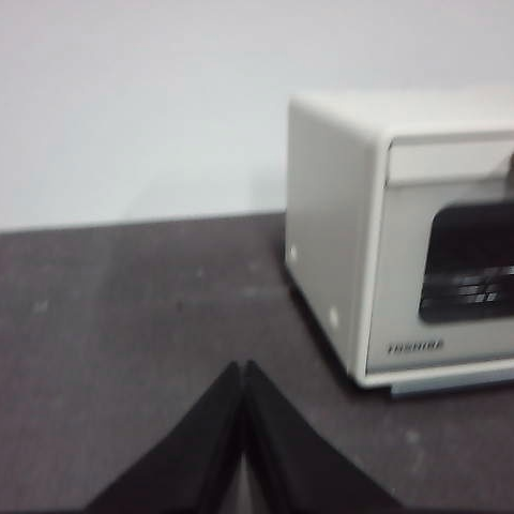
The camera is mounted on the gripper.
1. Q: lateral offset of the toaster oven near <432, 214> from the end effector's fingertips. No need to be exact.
Right: 112 millimeters.
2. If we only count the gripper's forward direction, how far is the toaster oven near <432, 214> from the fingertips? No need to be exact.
178 millimeters.
